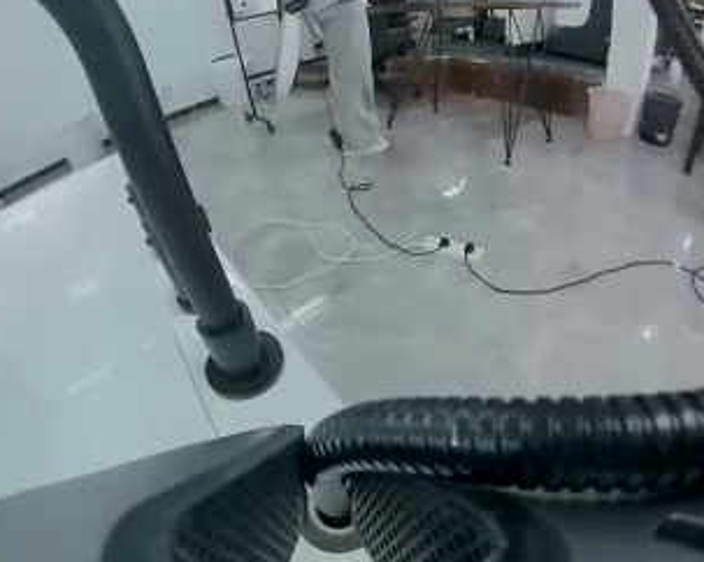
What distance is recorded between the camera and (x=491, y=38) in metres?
2.835

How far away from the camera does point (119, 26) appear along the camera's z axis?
0.090m

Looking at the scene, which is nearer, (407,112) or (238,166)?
(238,166)

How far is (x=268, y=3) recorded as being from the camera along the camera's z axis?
6.813 feet

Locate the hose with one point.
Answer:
[602,430]

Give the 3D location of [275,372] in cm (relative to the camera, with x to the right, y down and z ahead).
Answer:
(-5.0, 6.1, 22.4)

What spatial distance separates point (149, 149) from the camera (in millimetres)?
120

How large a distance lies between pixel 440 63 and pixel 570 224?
2.059 metres

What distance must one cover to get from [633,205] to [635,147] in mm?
764

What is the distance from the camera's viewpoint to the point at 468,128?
2.035 metres

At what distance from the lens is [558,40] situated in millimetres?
2146

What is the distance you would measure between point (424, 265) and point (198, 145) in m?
2.220

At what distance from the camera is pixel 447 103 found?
247.8 cm

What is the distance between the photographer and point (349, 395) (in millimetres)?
838

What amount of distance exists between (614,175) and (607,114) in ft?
1.855

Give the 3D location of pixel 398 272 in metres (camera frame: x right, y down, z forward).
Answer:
(0.153, -0.026, 1.142)

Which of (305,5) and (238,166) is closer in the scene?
(305,5)

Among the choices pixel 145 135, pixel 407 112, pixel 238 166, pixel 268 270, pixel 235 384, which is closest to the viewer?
pixel 145 135
